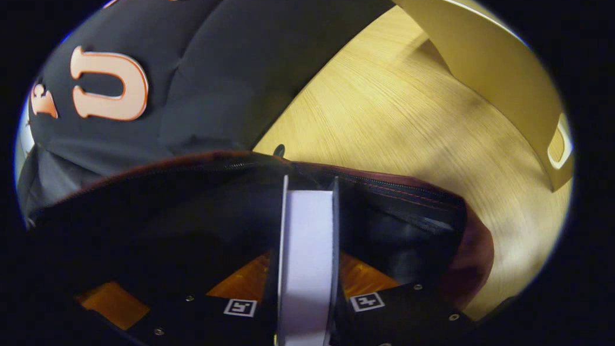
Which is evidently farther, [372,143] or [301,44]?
[301,44]

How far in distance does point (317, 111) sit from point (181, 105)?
0.336 m

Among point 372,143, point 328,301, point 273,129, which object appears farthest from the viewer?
point 273,129

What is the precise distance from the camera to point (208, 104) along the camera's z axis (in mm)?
399

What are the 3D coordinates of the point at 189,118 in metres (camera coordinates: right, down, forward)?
(-0.308, -0.164, 0.403)

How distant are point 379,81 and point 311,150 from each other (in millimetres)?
203

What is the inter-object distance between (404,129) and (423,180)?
83 millimetres

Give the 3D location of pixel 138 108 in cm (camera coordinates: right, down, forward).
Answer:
(-43.0, -19.0, 30.5)

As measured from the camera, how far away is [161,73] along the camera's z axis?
0.863 ft

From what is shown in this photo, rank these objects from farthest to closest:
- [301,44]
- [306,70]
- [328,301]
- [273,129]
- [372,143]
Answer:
[273,129], [306,70], [301,44], [372,143], [328,301]

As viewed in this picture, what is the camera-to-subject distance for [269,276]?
9.1cm

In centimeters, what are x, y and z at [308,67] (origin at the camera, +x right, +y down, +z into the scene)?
(1.0, -30.0, 40.2)

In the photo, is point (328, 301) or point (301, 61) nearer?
point (328, 301)

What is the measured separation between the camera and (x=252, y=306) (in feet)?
0.196

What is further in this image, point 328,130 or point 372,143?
point 328,130

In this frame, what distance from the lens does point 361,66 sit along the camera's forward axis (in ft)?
1.015

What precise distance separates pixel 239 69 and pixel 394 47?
331mm

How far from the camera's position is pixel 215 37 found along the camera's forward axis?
24.1 centimetres

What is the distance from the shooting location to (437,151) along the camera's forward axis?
0.186 m

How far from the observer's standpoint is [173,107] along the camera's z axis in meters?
0.352

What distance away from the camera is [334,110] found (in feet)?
1.141

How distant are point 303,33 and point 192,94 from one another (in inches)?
12.08
